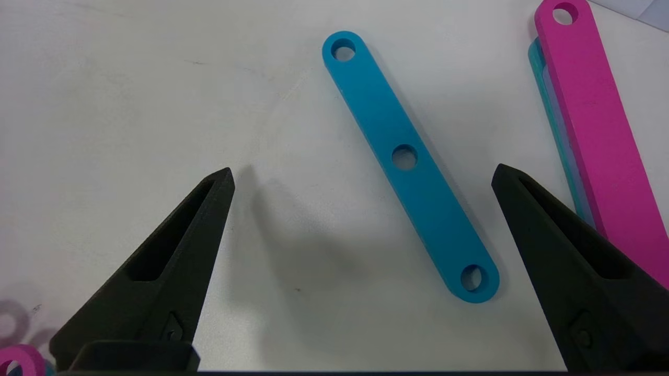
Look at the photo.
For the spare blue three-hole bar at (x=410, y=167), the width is 0.018 m.
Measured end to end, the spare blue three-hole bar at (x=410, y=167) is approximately 0.117 m.
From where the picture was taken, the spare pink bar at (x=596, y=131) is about 0.121 m away.
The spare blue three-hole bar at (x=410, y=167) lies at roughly 0.132 m from the camera.
